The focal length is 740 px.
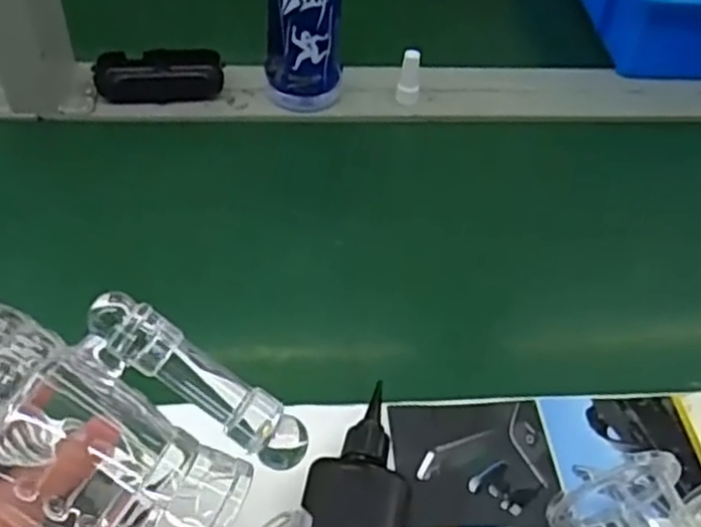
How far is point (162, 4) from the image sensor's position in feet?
3.218

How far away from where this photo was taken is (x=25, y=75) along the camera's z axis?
601mm

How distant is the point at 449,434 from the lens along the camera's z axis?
44.6 cm

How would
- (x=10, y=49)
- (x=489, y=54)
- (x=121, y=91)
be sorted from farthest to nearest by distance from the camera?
(x=489, y=54)
(x=121, y=91)
(x=10, y=49)

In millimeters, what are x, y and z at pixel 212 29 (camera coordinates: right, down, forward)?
(-187, -316, 1008)

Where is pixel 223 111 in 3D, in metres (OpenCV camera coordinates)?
(-0.114, -0.136, 0.667)

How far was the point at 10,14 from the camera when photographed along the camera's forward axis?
56.4cm

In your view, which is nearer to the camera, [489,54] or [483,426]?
[483,426]

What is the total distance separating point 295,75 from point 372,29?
34.5 centimetres

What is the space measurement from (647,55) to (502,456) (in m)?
0.480

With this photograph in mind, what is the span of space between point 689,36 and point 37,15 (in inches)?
22.98

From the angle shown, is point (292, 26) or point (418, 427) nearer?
point (418, 427)

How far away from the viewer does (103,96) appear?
2.139ft

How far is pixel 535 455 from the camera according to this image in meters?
0.440

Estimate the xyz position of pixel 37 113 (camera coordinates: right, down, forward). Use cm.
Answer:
(-26.5, -12.7, 63.2)

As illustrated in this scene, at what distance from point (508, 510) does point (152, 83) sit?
18.52 inches

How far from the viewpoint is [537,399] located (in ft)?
1.528

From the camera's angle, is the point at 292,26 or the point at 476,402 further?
the point at 292,26

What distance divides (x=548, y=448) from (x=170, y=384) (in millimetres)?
249

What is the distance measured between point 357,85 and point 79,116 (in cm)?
24.7

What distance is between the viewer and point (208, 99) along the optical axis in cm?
67.2

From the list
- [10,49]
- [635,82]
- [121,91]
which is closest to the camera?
[10,49]

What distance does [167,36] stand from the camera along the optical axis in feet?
3.282
